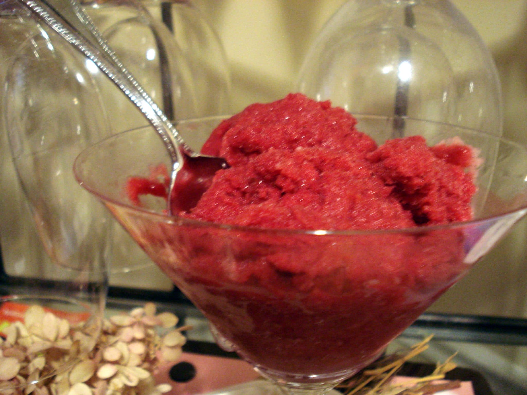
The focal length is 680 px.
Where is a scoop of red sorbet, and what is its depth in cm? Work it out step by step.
Pixel: (329, 173)
Opposite edges: (203, 150), (475, 188)
Size in pixels = √((475 − 203)² + (188 − 150)²) = 275 px
True size ≈ 6.7 cm
Distance from the camera = focal length × true size ÷ size in pixels = 680 × 6.7 ÷ 275 = 16.6 cm
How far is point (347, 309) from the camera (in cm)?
14.9
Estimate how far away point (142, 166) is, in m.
0.20
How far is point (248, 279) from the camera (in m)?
0.15
